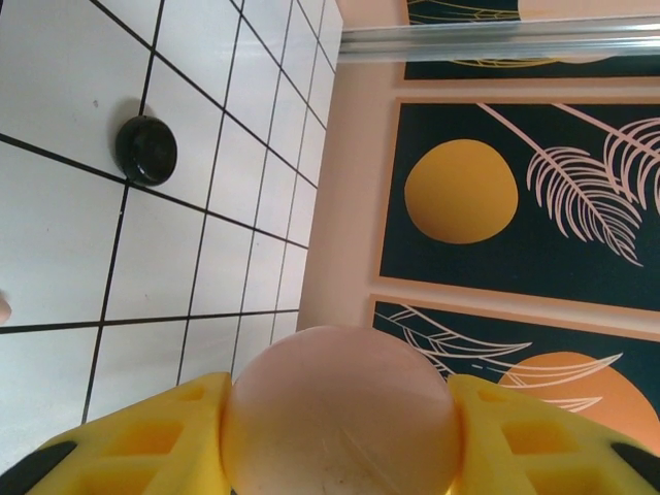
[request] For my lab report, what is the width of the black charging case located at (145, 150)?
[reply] 4.4 cm
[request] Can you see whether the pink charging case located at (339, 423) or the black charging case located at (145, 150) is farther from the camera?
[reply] the black charging case
